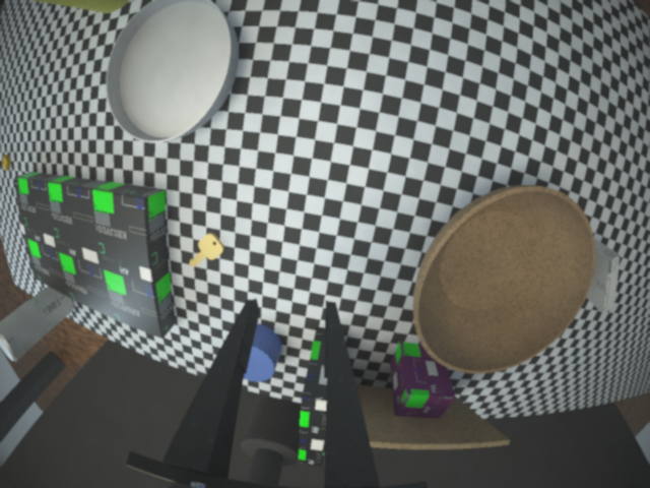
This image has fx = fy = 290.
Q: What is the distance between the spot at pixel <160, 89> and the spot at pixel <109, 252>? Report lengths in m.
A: 0.155
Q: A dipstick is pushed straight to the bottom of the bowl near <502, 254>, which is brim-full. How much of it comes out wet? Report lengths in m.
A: 0.050
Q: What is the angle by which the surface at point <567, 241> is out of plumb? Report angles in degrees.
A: 29
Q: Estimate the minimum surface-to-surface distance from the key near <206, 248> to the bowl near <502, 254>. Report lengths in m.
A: 0.158
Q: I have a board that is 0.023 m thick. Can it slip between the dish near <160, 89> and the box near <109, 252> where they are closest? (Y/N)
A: Y
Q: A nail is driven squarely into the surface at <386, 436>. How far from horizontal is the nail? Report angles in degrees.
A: 31
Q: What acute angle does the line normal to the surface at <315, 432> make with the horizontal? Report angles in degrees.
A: 90
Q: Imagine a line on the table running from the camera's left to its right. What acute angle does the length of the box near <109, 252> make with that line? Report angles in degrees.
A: 9
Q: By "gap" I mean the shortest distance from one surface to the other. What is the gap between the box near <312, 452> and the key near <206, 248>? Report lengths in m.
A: 0.108
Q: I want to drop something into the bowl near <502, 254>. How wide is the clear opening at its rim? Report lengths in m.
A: 0.148
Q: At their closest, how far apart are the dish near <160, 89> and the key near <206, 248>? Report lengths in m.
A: 0.084
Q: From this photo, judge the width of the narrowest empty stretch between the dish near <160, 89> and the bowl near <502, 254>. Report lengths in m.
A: 0.174
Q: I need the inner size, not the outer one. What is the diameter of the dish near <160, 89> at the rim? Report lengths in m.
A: 0.122
